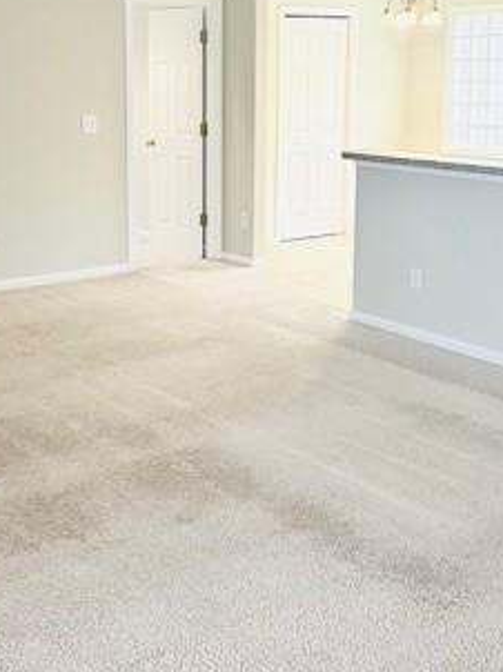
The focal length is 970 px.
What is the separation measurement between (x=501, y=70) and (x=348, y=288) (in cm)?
286

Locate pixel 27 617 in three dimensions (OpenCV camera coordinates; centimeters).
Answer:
(-66, 82, 295)

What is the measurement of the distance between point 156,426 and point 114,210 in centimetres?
326

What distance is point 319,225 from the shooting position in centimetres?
894

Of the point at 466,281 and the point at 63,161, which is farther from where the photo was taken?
the point at 63,161

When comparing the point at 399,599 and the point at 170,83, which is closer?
the point at 399,599

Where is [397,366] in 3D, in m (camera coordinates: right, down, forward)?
(0.78, 0.15, 5.28)

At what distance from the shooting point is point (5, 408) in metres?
4.63

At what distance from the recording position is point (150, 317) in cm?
621

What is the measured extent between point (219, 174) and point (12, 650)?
5.48m

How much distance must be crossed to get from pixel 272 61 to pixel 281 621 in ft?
19.8

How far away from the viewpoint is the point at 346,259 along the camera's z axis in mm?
8004

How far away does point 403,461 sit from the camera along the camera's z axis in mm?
4066

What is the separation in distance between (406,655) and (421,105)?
713 cm

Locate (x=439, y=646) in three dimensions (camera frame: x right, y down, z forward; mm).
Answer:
(523, 856, 2851)

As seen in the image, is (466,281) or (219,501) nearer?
(219,501)

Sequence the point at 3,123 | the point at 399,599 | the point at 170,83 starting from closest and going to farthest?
the point at 399,599 → the point at 3,123 → the point at 170,83

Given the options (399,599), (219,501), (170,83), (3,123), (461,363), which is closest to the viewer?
(399,599)

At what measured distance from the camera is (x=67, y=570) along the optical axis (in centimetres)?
321

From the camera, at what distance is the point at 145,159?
7.95 meters

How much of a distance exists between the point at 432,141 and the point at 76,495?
20.8 ft

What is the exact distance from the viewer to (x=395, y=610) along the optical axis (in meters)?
3.02

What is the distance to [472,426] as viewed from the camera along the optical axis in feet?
14.6
